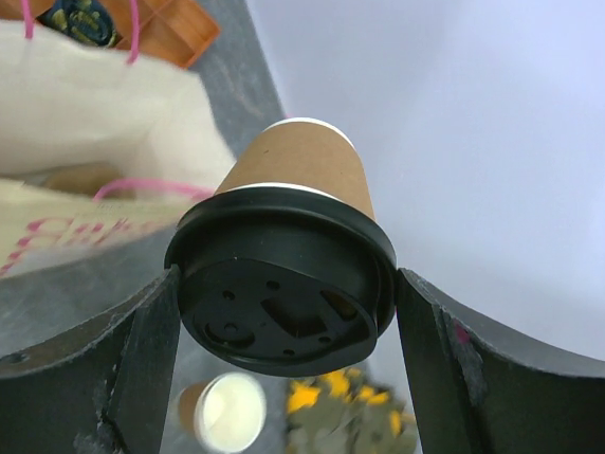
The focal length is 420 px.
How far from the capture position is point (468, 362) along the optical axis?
0.085m

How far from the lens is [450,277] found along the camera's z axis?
70.6 centimetres

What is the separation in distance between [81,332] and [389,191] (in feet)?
2.286

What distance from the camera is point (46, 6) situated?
1.856 ft

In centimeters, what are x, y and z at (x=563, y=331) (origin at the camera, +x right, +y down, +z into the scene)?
(38.3, 15.4, 61.0)

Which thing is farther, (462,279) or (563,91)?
(462,279)

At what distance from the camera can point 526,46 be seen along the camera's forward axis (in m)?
0.570

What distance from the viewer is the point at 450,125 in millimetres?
657

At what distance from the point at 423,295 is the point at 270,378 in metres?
0.607

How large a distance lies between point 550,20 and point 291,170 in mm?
581

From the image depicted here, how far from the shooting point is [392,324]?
80.4 centimetres

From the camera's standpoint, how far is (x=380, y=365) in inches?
33.07

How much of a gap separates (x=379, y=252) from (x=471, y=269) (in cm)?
60.5

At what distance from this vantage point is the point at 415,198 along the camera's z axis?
720 millimetres

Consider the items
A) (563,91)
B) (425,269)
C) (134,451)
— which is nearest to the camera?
(134,451)

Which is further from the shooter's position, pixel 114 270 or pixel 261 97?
pixel 261 97

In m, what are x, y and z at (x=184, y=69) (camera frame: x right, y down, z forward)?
(-0.188, -0.252, 0.651)

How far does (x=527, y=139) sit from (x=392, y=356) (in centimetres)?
46.6

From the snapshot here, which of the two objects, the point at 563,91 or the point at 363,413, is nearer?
the point at 563,91

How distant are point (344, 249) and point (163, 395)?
68 millimetres

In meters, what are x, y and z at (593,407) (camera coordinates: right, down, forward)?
(0.036, 0.022, 0.051)

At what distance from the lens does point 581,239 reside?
1.884 ft

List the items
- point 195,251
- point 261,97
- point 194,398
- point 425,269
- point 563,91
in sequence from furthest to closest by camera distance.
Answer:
point 261,97 → point 425,269 → point 563,91 → point 194,398 → point 195,251
